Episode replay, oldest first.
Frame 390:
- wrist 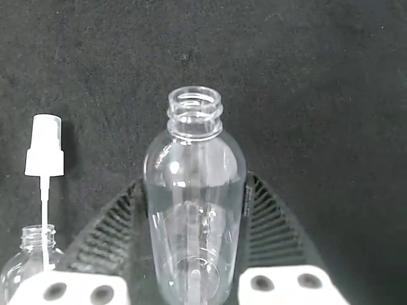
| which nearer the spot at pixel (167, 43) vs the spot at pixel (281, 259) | spot at pixel (281, 259) |
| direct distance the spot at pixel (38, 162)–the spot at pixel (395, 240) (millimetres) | 243 |
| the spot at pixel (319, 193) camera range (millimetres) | 198 |
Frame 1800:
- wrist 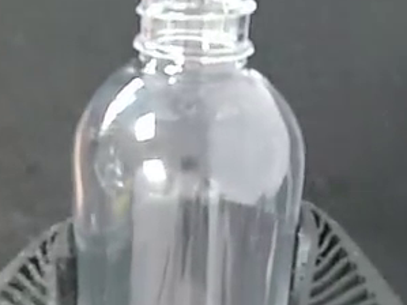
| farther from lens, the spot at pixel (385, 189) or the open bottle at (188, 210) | spot at pixel (385, 189) |
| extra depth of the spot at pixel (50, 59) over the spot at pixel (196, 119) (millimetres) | 197 |
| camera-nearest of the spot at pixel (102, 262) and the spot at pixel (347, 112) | spot at pixel (102, 262) |
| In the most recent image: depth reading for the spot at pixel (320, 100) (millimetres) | 282 |
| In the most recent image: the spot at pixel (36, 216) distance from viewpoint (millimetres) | 271 |
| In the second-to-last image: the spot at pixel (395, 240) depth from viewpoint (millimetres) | 193 |
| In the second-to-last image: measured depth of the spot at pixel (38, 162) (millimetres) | 192 |
